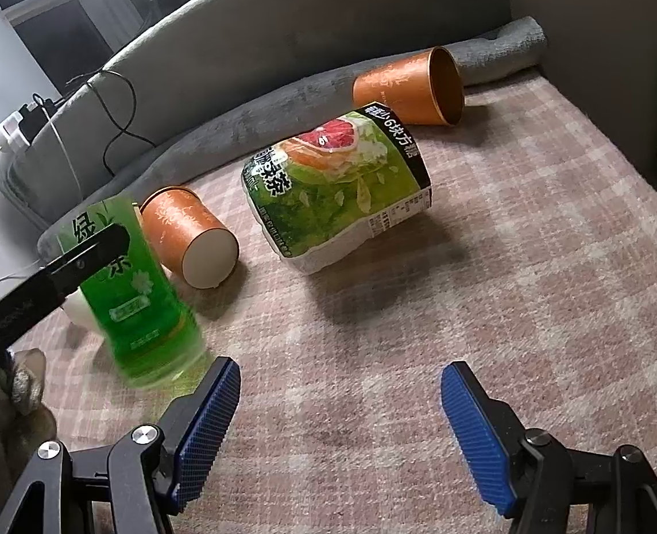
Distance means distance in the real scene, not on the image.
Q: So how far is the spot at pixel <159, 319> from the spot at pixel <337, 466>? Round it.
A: 0.13m
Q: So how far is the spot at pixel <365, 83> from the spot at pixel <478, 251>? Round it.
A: 0.18m
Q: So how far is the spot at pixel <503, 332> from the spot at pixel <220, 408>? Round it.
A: 0.14m
